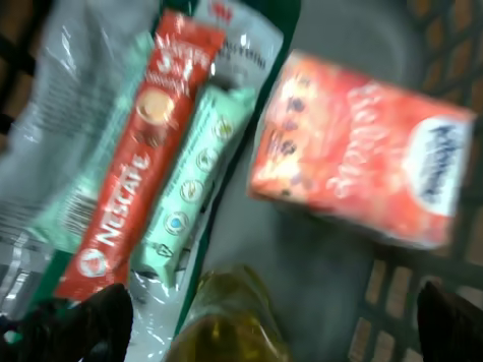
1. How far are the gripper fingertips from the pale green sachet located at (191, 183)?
About 99 millimeters.
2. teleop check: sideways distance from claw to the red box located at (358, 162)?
Around 28 millimeters to the right.
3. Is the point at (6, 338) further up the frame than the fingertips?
No.
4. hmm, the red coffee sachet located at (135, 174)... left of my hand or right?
Pretty sure it's left.
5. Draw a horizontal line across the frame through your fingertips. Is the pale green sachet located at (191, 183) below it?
No.
